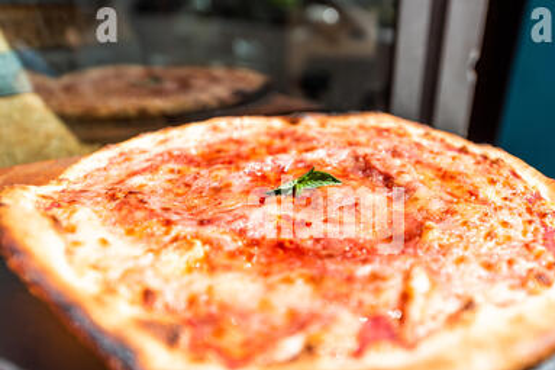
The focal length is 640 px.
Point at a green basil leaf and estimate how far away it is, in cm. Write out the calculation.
Pixel: (306, 183)
Opposite edges: (265, 193), (338, 179)
Apparent size = √((338 - 265)² + (193 - 179)²) = 74 px
Physical size ≈ 4.0 cm
Depth = focal length · physical size / apparent size = 640 · 4.0 / 74 = 34.6 cm
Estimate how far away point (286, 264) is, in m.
0.300
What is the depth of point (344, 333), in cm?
27.2
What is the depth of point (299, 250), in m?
0.309
